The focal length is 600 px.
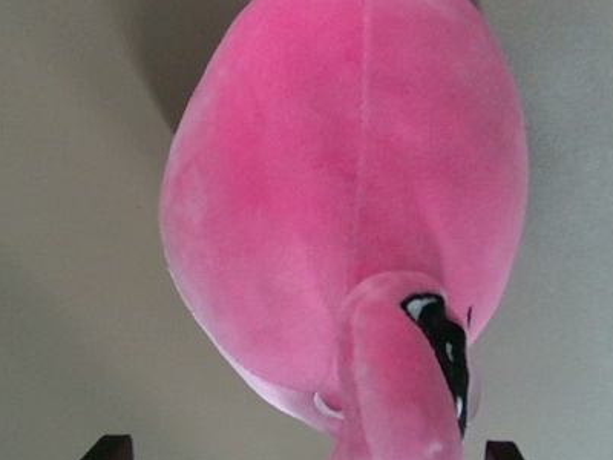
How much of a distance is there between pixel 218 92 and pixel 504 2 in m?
0.127

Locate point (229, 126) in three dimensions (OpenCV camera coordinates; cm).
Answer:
(-2.3, -3.1, 18.3)

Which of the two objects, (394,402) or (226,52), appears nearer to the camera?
(394,402)

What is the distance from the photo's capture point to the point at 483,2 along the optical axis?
0.240m

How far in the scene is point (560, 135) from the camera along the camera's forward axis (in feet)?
0.882

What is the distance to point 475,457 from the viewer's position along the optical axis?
1.438ft

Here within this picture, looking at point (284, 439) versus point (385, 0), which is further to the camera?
point (284, 439)

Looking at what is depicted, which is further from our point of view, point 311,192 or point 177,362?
point 177,362

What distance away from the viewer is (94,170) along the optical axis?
0.331m

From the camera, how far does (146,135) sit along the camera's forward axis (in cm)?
31.0

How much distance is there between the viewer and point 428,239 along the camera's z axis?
15.7cm

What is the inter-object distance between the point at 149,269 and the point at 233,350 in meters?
0.197

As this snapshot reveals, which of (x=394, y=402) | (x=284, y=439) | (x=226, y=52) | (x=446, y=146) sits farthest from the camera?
(x=284, y=439)

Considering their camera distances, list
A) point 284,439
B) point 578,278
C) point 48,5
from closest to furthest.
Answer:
point 48,5, point 578,278, point 284,439

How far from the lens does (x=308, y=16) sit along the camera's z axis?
180mm

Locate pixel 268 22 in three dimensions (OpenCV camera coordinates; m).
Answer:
(-0.011, -0.065, 0.188)

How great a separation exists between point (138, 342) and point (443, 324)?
320 mm

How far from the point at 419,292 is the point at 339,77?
0.213ft

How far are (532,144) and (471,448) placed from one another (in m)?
0.259

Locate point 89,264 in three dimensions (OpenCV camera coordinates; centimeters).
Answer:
(-13.4, 2.2, 37.8)

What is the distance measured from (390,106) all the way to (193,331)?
0.907 feet

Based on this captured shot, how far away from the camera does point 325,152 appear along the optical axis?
0.541ft

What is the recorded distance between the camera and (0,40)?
292 mm
